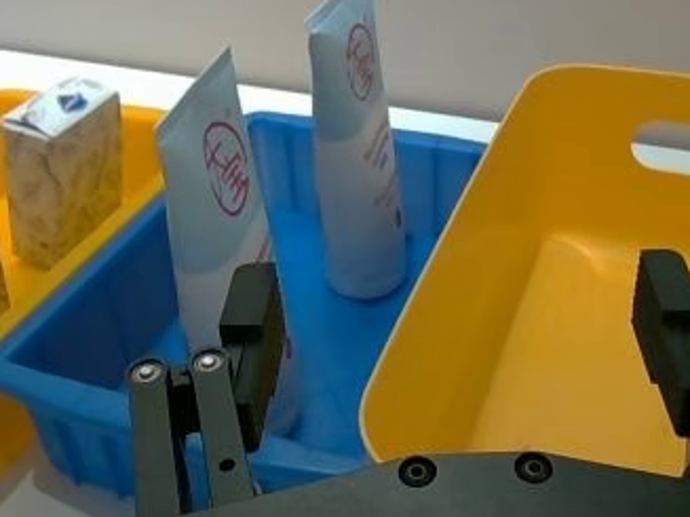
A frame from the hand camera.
spatial distance the surface at [429, 376] to the surface at [323, 163] (mm) = 134
distance from the surface at [315, 228] to the surface at [144, 448] (mm) = 368
the surface at [323, 163] depth (from camera) (mm) = 404
the surface at [142, 64] z-depth (mm) = 745
